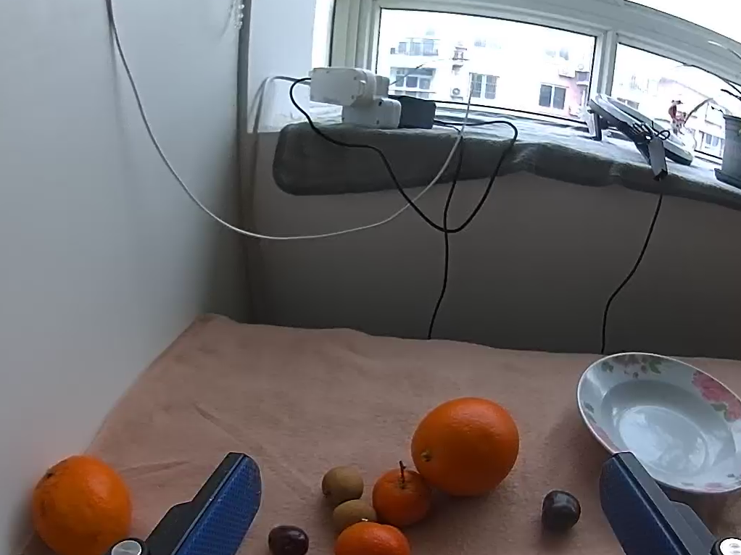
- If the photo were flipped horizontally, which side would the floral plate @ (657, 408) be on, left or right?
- Left.
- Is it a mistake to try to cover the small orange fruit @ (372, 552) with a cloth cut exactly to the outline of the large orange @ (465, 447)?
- No.
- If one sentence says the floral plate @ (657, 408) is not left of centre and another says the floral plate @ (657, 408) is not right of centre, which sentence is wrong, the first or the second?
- The second.
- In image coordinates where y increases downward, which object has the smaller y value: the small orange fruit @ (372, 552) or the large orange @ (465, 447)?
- The large orange.
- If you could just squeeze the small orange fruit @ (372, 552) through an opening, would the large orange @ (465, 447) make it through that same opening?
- No.
